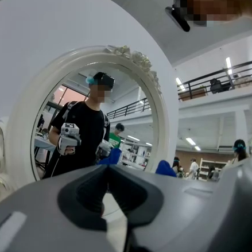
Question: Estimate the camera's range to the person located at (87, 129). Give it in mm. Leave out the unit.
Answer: 611

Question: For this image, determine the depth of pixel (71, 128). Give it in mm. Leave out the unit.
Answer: 377

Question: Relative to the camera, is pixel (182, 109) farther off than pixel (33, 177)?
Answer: Yep

